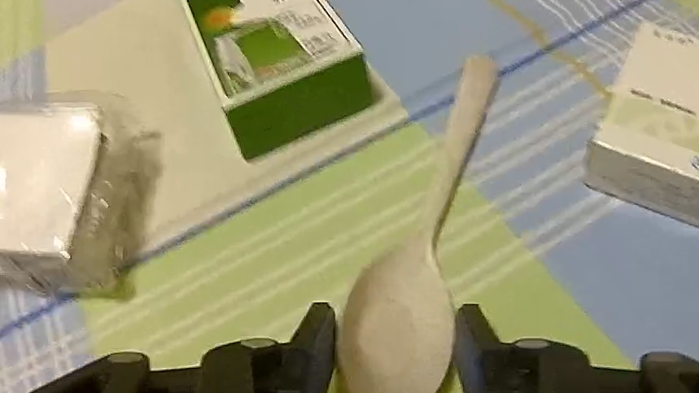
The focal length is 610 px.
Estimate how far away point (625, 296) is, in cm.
17.9
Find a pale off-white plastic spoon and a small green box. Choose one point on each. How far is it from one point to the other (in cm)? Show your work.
Pale off-white plastic spoon: pixel (399, 318), depth ≈ 16.4 cm
Small green box: pixel (286, 68), depth ≈ 21.4 cm
Difference in the image plane ≈ 8.7 cm
Depth difference = 21.4 - 16.4 = 5.0 cm
Total distance = √(difference in the image plane² + depth difference²) = √(8.7² + 5.0²) = 10.0 cm
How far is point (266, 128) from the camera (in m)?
0.222
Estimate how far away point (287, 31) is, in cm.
22.7
